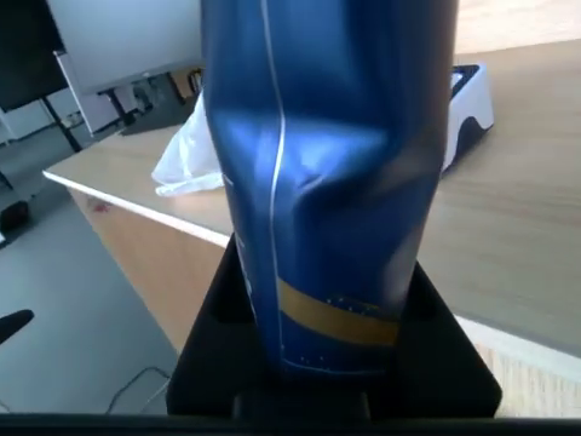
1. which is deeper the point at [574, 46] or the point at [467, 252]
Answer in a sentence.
That's the point at [574, 46].
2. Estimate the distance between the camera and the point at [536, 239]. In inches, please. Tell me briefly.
Estimated at 10.7 inches.
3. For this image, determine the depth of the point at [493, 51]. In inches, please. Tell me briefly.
23.4 inches, roughly.
